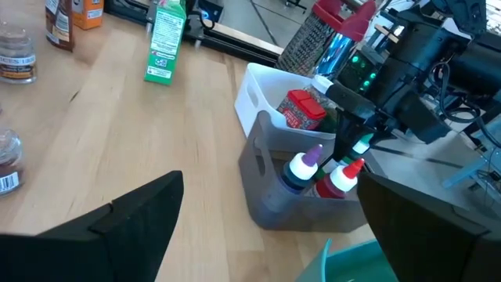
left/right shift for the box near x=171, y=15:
Left 12.0 cm
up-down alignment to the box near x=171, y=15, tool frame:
Up 9.4 cm
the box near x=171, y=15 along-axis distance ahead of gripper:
29.5 cm
